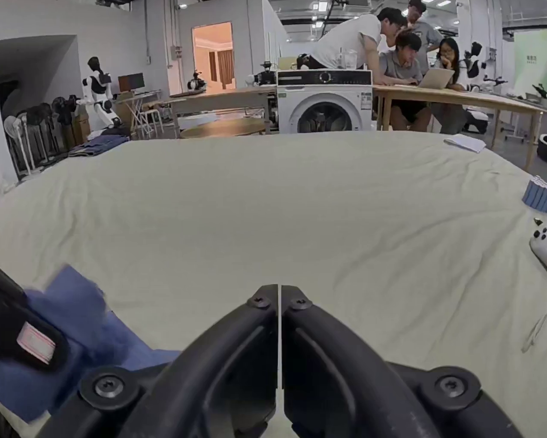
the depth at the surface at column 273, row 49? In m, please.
5.853
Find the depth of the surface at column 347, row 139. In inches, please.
33.3
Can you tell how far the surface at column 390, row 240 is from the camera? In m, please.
0.357
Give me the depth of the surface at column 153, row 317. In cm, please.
26.6
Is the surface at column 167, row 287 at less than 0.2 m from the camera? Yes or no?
no
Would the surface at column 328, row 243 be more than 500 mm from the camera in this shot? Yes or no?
no
